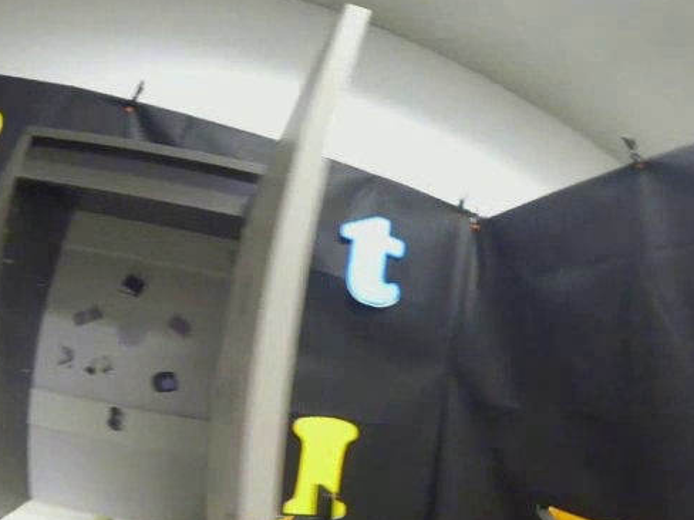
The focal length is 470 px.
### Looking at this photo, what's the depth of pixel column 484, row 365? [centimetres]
Approx. 114.9 cm

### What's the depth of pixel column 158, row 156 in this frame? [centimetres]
Approx. 56.4 cm

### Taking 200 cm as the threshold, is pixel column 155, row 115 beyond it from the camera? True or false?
False

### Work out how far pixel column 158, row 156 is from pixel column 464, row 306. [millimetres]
Approx. 975 mm

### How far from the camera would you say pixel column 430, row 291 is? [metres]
Approx. 1.266 m

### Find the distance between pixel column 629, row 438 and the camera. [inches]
Approx. 25.4 in

